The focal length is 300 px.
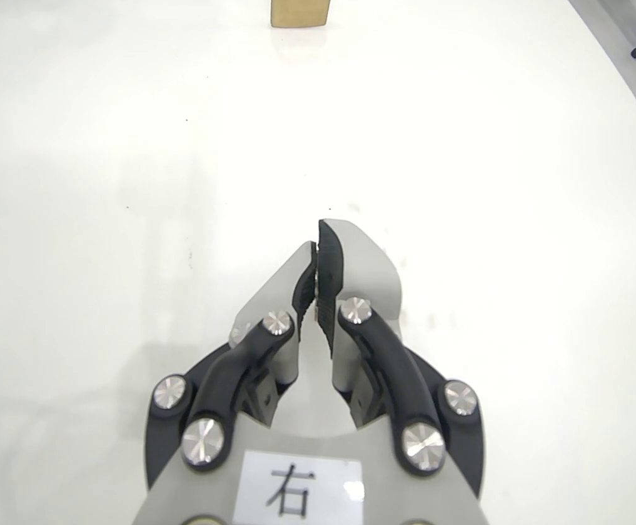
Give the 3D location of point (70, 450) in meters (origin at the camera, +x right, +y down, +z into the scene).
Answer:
(-0.112, 0.086, 0.129)

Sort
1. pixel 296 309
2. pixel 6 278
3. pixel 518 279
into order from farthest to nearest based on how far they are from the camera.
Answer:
1. pixel 518 279
2. pixel 6 278
3. pixel 296 309

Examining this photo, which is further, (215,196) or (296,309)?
(215,196)

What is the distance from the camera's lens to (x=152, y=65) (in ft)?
0.62

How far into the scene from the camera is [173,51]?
19.6cm

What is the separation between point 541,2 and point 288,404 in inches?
18.18

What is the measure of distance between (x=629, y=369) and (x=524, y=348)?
0.270ft

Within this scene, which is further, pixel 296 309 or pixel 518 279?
pixel 518 279

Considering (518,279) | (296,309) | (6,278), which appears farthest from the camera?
(518,279)

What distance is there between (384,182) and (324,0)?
0.15 meters

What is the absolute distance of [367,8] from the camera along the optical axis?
241 millimetres

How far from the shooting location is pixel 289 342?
8.1cm

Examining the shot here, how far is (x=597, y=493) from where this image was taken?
16.5 centimetres

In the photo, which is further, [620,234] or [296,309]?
[620,234]

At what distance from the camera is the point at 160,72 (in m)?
0.19

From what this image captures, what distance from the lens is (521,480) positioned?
15.9 cm

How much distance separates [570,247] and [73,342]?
30.8 cm

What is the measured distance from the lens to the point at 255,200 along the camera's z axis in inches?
6.90

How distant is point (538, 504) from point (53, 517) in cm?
23.5

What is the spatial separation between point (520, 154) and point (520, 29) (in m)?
0.16

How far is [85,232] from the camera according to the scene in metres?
0.15

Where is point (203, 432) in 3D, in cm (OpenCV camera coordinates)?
(-2.2, 3.3, 5.9)

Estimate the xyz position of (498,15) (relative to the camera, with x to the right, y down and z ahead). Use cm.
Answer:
(18.0, -24.3, 27.1)
